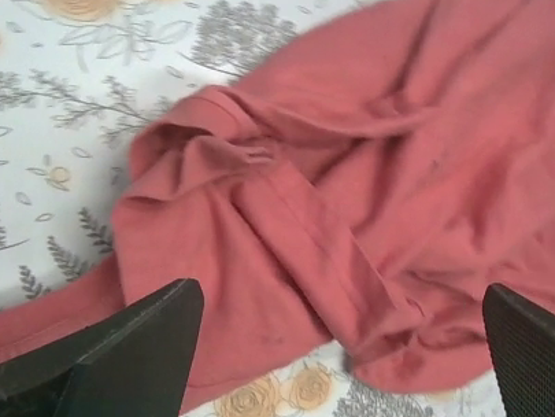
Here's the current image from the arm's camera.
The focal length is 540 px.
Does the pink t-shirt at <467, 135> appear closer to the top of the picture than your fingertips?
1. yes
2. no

1

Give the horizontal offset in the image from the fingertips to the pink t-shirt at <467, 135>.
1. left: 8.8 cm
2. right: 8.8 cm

2

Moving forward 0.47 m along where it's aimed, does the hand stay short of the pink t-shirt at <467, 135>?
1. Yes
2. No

2

